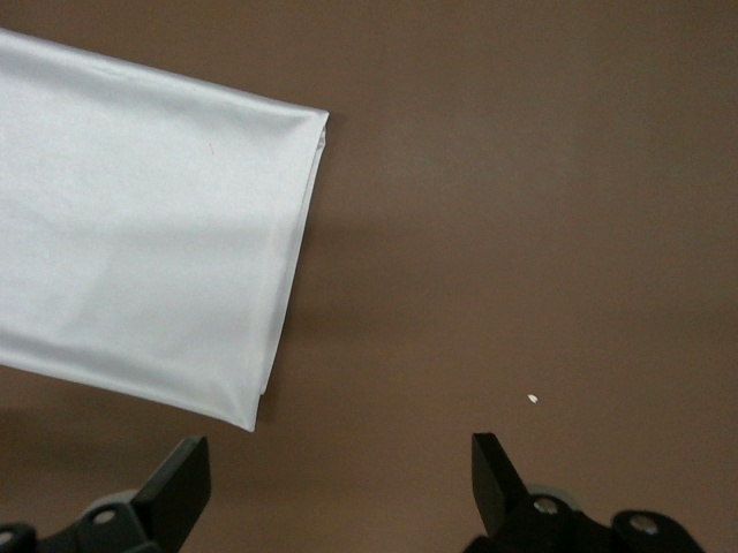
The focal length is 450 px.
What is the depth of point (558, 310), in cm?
48.5
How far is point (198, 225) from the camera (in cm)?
47.0
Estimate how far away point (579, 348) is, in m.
0.49
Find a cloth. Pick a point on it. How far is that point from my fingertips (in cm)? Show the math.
Where the fingertips would meet: pixel (342, 440), depth ≈ 16.4 cm
Cloth: pixel (157, 187), depth ≈ 46.4 cm
Ahead = object depth - fingertip depth = 46.4 - 16.4 = 30.0 cm
Right of the fingertips ≈ -21.3 cm
Down from the fingertips ≈ -15.5 cm
Total distance = sqrt(ahead^2 + right^2 + down^2) = sqrt(30.0^2 + (-21.3)^2 + (-15.5)^2) = 39.9 cm
